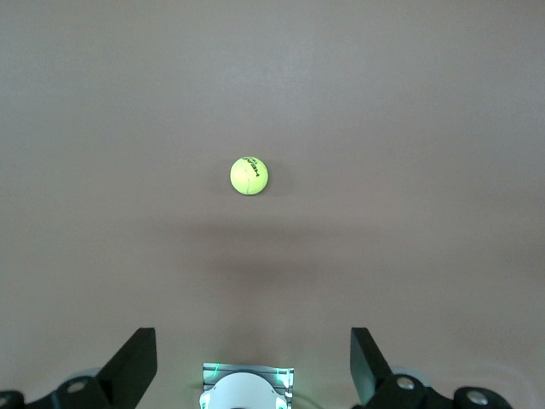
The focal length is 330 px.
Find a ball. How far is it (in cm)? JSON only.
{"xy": [249, 170], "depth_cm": 55.9}
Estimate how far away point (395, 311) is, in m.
0.672
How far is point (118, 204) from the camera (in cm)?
62.9
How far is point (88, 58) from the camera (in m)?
0.570
